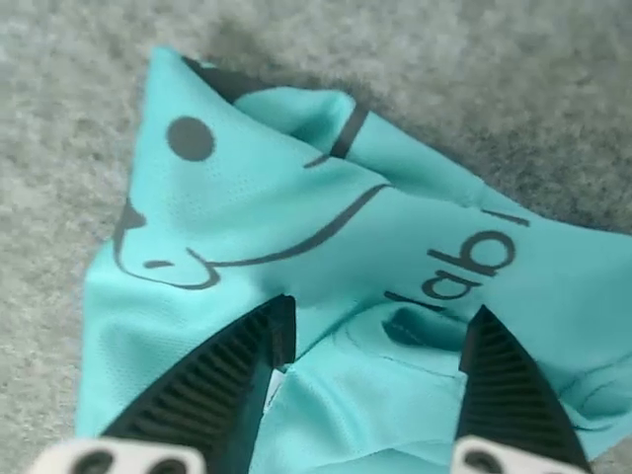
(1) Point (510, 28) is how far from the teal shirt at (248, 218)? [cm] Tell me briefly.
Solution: Straight line: 8.9 cm.
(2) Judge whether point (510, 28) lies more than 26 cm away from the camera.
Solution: No.
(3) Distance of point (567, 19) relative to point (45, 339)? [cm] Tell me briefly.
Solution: Best guess: 19.9 cm.
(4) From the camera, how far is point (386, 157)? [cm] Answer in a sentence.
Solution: It's roughly 12.4 cm from the lens.
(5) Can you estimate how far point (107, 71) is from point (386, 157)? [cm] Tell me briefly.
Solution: roughly 8.3 cm
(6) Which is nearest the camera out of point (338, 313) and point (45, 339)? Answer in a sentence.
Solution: Point (338, 313) is nearer.
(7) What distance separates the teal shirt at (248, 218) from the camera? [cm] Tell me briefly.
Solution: Roughly 12.6 cm from the viewpoint.
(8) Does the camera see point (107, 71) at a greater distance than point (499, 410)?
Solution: Yes.
